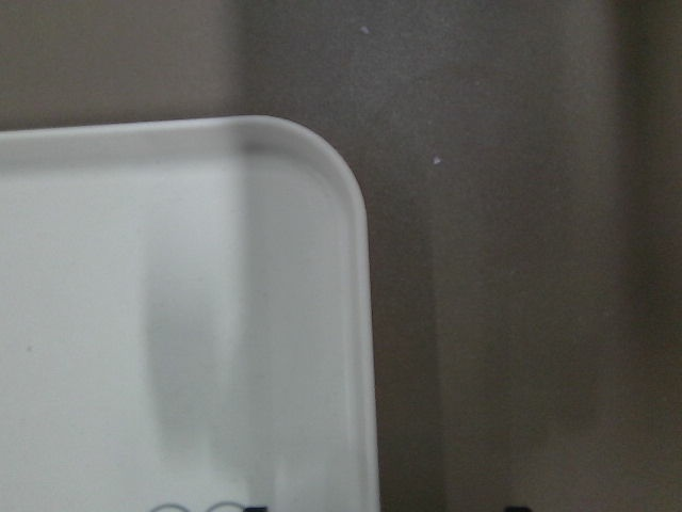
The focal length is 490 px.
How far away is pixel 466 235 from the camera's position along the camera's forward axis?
0.160m

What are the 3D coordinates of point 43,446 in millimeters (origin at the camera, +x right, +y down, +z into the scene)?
(-102, 66, 167)

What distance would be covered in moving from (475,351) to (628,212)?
0.216ft

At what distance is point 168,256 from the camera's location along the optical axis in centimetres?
16.6

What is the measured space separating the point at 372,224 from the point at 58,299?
0.110 m

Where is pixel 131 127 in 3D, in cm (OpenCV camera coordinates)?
(-7.1, -4.3, 16.6)

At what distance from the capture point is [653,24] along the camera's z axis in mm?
158

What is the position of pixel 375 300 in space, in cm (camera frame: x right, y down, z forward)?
(1.1, 1.5, 16.2)

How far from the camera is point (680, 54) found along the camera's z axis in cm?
15.7

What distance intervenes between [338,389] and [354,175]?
0.232 ft

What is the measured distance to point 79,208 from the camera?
16.8 centimetres

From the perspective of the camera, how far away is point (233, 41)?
16.8cm

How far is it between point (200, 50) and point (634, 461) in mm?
196

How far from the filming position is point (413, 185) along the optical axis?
0.531 ft

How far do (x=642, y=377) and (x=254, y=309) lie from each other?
0.126m

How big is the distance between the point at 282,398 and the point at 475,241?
81mm

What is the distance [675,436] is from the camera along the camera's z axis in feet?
0.504

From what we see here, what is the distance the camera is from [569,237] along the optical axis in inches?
6.21
